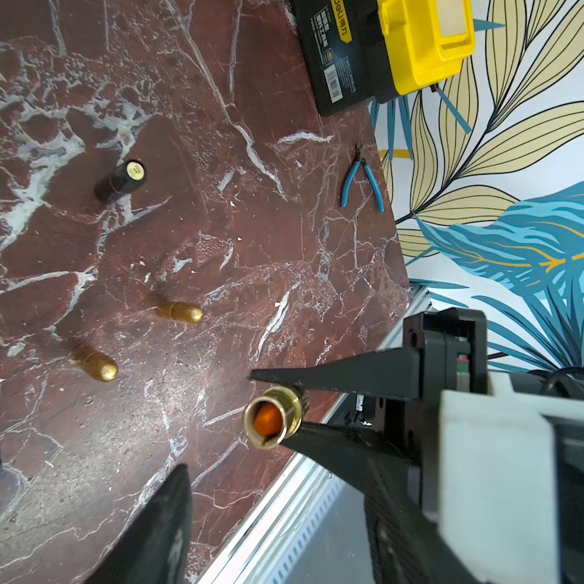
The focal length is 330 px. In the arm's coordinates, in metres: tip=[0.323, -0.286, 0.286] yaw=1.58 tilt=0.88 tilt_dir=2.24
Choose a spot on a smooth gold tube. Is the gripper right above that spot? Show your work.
Smooth gold tube: at (187, 313)
Where the gripper would land: (85, 365)
Error right in the picture ≈ 0.077 m
Error up in the picture ≈ 0.036 m
Picture right, in the arm's axes = (cos(yaw), sin(yaw)) = (cos(1.58), sin(1.58)) = (-0.009, 1.000)
Picture up, in the arm's axes = (-sin(yaw), cos(yaw)) = (-1.000, -0.009)
Move = error right * picture right + error up * picture up = 0.077 * (-0.009, 1.000) + 0.036 * (-1.000, -0.009) = (-0.037, 0.077) m
Goal = tip + move = (0.323, -0.286) + (-0.037, 0.077) = (0.286, -0.209) m
Length of the move = sqrt((-0.037)^2 + 0.077^2) = 0.085 m
Lined up (within 0.02 m)? 0.085 >= 0.02, so no
